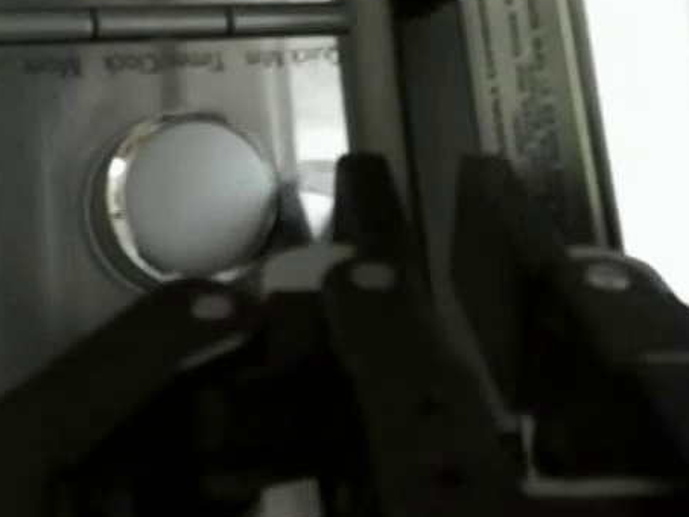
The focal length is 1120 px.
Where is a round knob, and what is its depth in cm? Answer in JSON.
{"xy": [187, 184], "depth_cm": 16.9}
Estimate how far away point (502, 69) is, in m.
0.173
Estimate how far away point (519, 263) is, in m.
0.136
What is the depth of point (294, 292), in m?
0.132
